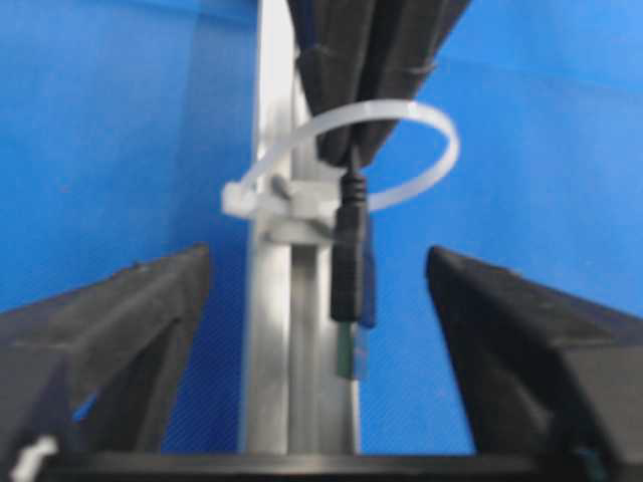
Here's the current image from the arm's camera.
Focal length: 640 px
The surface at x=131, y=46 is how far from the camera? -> Maybe 23.2 cm.
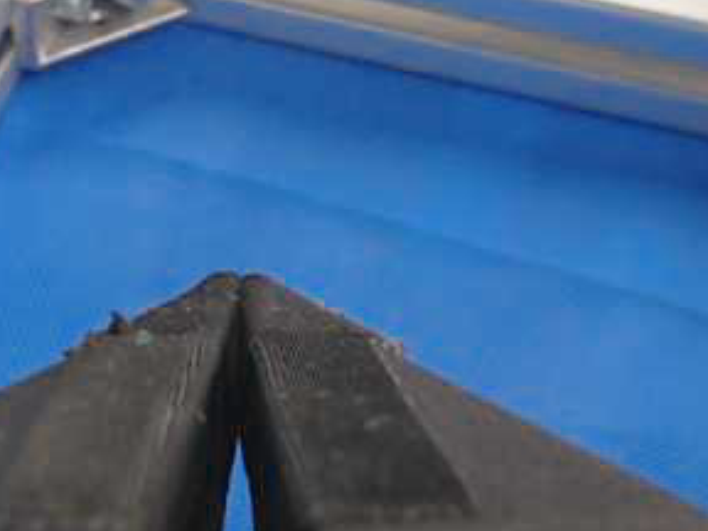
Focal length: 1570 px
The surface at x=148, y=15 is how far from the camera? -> Maybe 31.8 cm.
